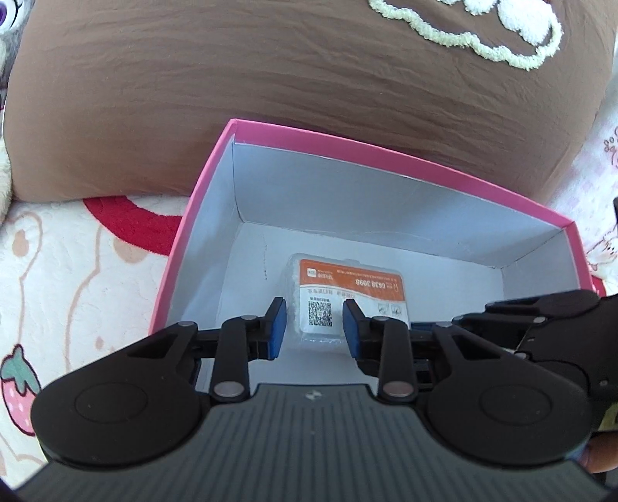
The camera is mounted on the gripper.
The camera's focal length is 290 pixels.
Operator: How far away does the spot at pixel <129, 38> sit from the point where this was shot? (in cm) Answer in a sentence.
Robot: The camera is 13.2 cm from the spot at pixel <129, 38>.
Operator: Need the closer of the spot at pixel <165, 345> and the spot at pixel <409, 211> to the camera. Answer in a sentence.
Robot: The spot at pixel <165, 345> is nearer the lens.
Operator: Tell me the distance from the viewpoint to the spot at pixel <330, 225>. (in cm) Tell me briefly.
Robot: 23.0 cm.
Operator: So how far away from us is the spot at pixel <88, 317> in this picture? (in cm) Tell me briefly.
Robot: Estimated at 17.3 cm.
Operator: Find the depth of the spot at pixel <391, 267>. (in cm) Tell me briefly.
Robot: 24.5 cm or so.
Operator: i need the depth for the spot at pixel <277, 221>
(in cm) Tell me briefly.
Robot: About 23.3 cm.
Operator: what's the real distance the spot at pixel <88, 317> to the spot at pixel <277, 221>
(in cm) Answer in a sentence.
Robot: They're about 18.0 cm apart.
